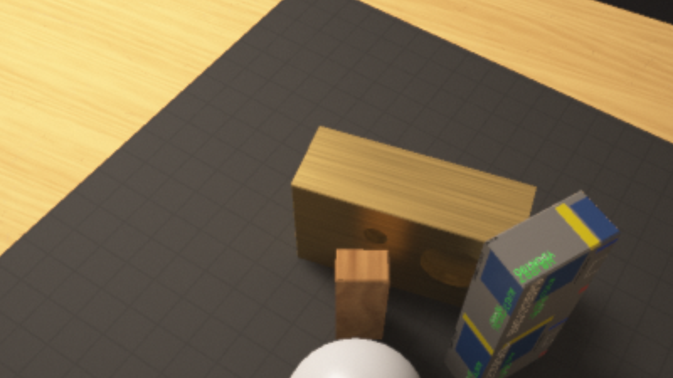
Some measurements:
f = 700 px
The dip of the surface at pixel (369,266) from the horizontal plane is 0 deg.
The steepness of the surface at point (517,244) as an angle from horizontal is 0 deg.
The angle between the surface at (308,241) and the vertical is 0 deg.
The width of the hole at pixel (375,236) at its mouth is 1.1 centimetres.
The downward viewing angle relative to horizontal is 53 deg.
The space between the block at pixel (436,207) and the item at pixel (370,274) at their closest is 1.4 centimetres.
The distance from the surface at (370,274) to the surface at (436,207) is 4.1 centimetres.
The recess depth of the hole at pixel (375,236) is 0.4 centimetres.
